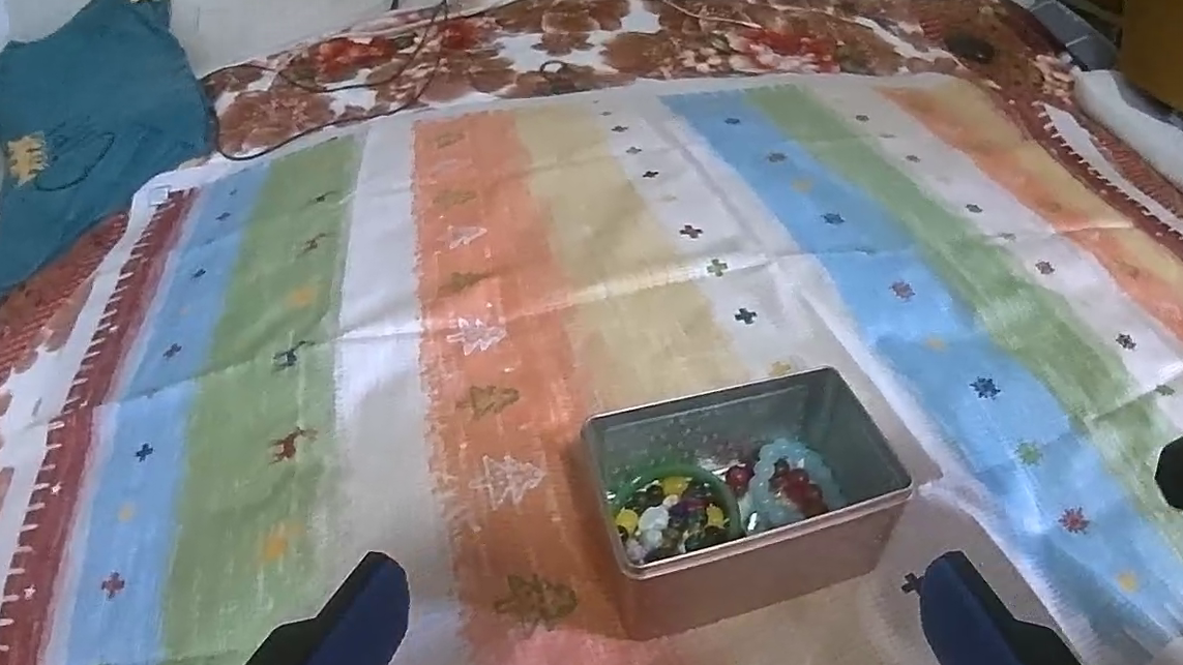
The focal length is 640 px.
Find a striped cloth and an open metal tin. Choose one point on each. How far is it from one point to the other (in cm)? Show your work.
Striped cloth: at (548, 280), depth ~ 48.9 cm
Open metal tin: at (845, 523), depth ~ 27.4 cm
Difference across the image ~ 22.4 cm
Depth difference = 48.9 - 27.4 = 21.5 cm
Total distance = sqrt(difference across the image**2 + depth difference**2) = sqrt(22.4**2 + 21.5**2) = 31.0 cm
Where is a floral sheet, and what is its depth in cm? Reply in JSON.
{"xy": [705, 33], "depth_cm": 89.8}
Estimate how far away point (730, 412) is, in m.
0.339
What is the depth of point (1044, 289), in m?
0.513
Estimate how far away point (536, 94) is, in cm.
77.6
